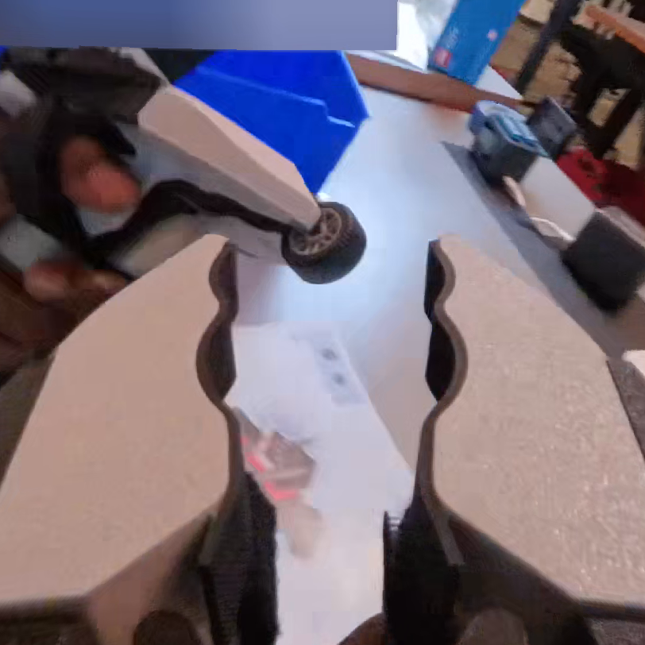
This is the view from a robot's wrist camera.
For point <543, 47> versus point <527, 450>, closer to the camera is point <527, 450>.
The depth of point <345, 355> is 40.2 cm.
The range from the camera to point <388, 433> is 36.7 cm.
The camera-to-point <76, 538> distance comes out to 7.0 cm.
